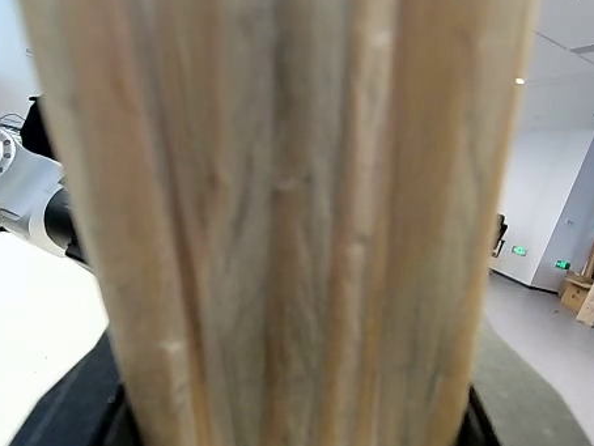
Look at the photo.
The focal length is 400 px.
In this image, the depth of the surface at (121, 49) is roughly 43 mm.
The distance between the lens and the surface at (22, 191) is 264 mm.
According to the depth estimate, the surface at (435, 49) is 44 mm from the camera.
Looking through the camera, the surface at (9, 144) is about 283 mm away.
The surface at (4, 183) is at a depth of 268 mm.
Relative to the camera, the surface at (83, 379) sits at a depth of 60 mm.
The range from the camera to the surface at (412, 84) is 45 mm.
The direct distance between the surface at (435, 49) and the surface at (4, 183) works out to 307 mm.
